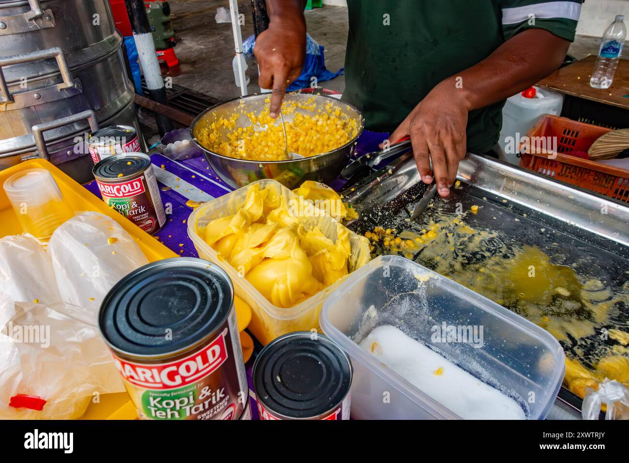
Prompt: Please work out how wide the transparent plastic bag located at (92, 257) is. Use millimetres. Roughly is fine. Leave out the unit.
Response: 108

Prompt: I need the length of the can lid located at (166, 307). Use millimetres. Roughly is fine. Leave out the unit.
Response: 108

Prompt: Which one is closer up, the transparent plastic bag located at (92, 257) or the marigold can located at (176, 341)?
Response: marigold can

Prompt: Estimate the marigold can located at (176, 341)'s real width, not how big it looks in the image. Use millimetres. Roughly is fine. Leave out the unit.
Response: 99

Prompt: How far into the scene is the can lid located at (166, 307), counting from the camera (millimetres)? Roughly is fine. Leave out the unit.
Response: 381

